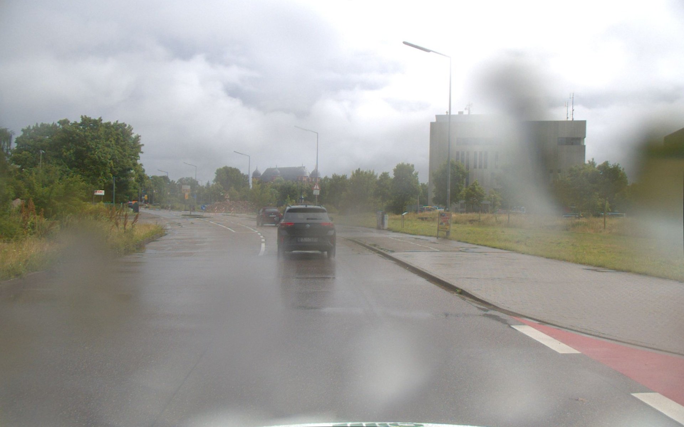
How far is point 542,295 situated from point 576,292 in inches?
25.2

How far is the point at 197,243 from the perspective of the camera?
2442cm

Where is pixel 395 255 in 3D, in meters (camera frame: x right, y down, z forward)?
(1.46, 1.32, 17.53)

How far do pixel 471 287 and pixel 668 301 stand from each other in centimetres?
320

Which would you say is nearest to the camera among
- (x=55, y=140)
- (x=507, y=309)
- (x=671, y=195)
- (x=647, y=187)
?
(x=507, y=309)

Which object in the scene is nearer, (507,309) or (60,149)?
(507,309)

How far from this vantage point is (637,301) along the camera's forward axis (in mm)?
9032

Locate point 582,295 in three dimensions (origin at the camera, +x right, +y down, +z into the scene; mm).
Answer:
(3986, 1382, 9770)

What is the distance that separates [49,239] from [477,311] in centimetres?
1385

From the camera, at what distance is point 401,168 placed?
238 feet

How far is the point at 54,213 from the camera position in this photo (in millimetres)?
20707

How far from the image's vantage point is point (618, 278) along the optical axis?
473 inches

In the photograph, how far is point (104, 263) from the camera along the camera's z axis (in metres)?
17.2

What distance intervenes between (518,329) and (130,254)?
16.9 m

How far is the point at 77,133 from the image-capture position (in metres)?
57.3

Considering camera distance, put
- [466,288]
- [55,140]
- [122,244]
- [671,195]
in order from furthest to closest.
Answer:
1. [671,195]
2. [55,140]
3. [122,244]
4. [466,288]

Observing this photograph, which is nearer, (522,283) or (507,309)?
(507,309)

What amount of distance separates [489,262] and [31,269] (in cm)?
1076

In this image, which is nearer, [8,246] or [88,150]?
[8,246]

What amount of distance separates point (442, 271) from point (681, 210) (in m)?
63.7

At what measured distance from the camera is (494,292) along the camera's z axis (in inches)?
399

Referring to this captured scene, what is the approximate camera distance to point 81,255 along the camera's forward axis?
15.1 m

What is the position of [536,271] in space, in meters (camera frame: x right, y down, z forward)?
(4.29, 1.32, 13.06)
